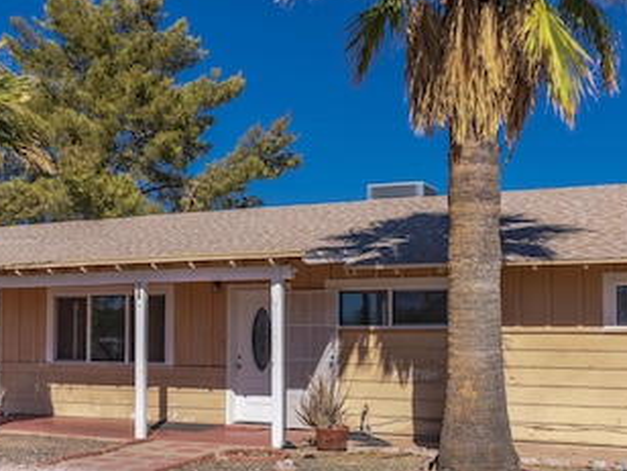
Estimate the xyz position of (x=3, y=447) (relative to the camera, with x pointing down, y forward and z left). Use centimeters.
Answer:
(291, 1196, 427)

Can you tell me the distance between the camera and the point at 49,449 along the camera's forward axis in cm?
1171

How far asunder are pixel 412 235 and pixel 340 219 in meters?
2.14

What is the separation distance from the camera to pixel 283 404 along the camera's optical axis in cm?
1173

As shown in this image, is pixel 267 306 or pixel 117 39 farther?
pixel 117 39

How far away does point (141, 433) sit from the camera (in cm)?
1253

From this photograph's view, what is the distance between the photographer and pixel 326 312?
43.1 ft

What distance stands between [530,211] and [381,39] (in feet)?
15.5

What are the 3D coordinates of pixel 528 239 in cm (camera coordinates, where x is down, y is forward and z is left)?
(6, 1213, -298)

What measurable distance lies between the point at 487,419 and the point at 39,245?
33.7ft

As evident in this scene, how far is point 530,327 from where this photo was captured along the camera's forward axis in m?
11.8

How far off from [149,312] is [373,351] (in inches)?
161

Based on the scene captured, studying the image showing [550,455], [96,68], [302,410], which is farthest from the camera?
[96,68]

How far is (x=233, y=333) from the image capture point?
13836mm

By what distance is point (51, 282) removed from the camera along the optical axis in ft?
44.4

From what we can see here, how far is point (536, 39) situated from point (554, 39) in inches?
7.5

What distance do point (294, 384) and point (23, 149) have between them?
5218 millimetres

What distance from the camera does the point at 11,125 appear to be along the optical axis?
40.8 feet

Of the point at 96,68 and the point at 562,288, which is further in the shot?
the point at 96,68

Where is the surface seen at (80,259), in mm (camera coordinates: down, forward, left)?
(384, 13492, 3571)

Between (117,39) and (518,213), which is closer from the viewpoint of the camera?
(518,213)

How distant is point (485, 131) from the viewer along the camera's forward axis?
926cm

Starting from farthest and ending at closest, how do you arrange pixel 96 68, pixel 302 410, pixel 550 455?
pixel 96 68 → pixel 302 410 → pixel 550 455
